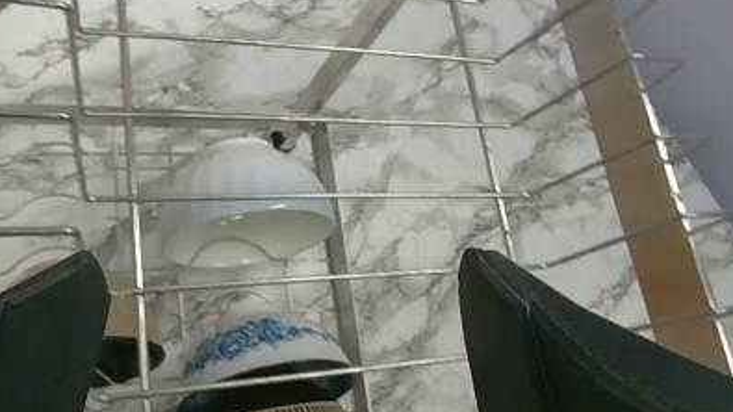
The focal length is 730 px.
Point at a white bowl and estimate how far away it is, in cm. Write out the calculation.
Position in the image: (208, 231)
Opposite edges: (162, 215), (323, 187)
Apparent size = sqrt((323 - 162)^2 + (215 - 187)^2) = 163 px
Physical size ≈ 10.8 cm
Depth = focal length * physical size / apparent size = 730 * 10.8 / 163 = 48.4 cm
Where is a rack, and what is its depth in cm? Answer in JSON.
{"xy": [26, 192], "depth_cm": 54.0}
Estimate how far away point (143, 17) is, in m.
0.63
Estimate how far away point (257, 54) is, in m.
0.66
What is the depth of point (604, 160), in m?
0.29
